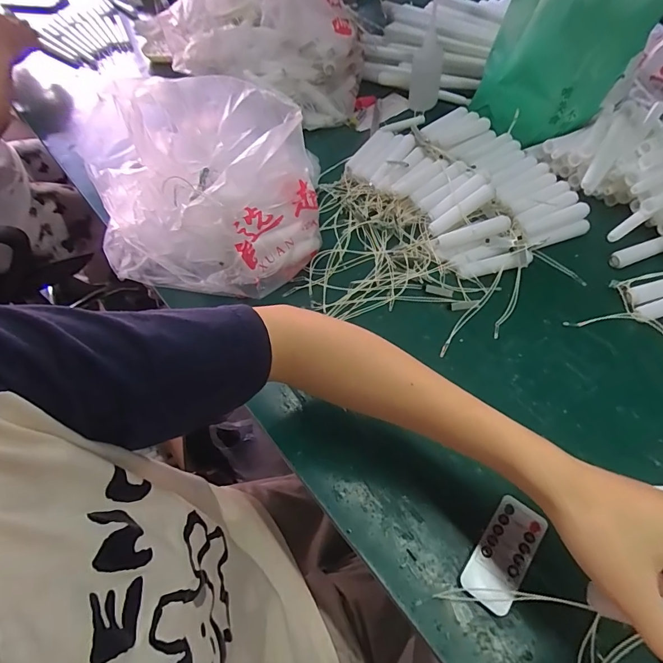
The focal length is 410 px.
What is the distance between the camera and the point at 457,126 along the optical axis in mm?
614

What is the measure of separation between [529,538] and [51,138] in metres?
0.949

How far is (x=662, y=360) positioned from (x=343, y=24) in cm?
64.3

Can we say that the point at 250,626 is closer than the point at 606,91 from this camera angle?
Yes

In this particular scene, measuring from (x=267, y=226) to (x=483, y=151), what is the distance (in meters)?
0.350

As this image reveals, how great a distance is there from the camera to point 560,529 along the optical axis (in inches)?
9.26

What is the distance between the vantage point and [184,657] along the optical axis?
29.0cm

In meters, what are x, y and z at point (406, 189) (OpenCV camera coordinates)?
(0.098, -0.184, 0.536)

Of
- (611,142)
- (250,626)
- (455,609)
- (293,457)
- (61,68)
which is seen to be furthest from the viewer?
(61,68)

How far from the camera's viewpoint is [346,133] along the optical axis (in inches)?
28.24

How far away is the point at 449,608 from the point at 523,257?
1.215 ft

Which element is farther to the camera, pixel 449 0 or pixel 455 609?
pixel 449 0

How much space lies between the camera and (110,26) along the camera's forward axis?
1.162 m

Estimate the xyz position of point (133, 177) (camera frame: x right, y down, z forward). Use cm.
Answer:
(-23.8, -18.4, 49.5)

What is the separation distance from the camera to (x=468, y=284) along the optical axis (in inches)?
19.37

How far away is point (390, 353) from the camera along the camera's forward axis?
0.293 metres

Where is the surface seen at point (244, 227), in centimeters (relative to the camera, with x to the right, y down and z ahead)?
(-9.8, -11.7, 46.6)

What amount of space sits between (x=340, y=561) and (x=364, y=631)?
11.6cm

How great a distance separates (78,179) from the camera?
26.20 inches

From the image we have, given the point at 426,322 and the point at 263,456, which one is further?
the point at 263,456

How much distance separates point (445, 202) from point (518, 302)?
0.155 metres

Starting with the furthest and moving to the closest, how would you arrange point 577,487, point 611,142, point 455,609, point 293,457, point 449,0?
point 449,0 → point 611,142 → point 293,457 → point 455,609 → point 577,487

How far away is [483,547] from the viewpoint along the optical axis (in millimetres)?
331
